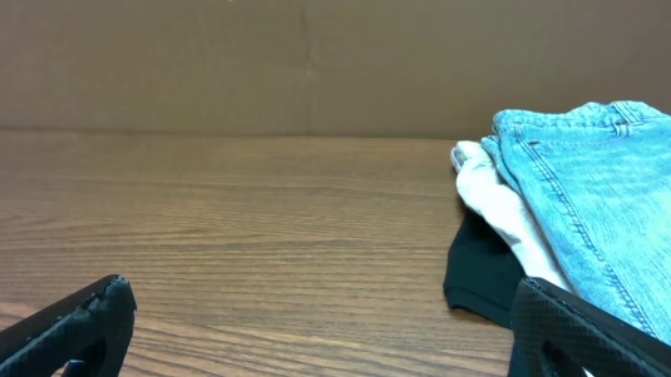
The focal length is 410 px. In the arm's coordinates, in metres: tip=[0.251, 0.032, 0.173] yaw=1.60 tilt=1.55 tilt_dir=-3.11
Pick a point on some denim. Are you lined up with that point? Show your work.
Denim: pixel (615, 169)
Where the gripper would land if lowered straight down: below the picture
Offset right in the picture ≈ 0.256 m
Offset up in the picture ≈ 0.249 m
Picture right, in the arm's axes = (cos(yaw), sin(yaw)) = (cos(1.60), sin(1.60)) = (-0.029, 1.000)
Picture up, in the arm's axes = (-sin(yaw), cos(yaw)) = (-1.000, -0.029)
Move = offset right * picture right + offset up * picture up = 0.256 * (-0.029, 1.000) + 0.249 * (-1.000, -0.029) = (-0.256, 0.249) m
Goal = tip + move = (0.251, 0.032) + (-0.256, 0.249) = (-0.005, 0.281) m
Length of the move = sqrt((-0.256)^2 + 0.249^2) = 0.357 m
Lined up (within 0.02 m)? 0.357 >= 0.02, so no
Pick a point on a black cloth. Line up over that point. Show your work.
Black cloth: pixel (483, 266)
Where the gripper would land if lowered straight down: below the picture
Offset right in the picture ≈ 0.128 m
Offset up in the picture ≈ 0.196 m
Picture right, in the arm's axes = (cos(yaw), sin(yaw)) = (cos(1.60), sin(1.60)) = (-0.029, 1.000)
Picture up, in the arm's axes = (-sin(yaw), cos(yaw)) = (-1.000, -0.029)
Move = offset right * picture right + offset up * picture up = 0.128 * (-0.029, 1.000) + 0.196 * (-1.000, -0.029) = (-0.200, 0.122) m
Goal = tip + move = (0.251, 0.032) + (-0.200, 0.122) = (0.051, 0.154) m
Length of the move = sqrt((-0.200)^2 + 0.122^2) = 0.234 m
Already lined up (within 0.02 m)? 0.234 >= 0.02, so no
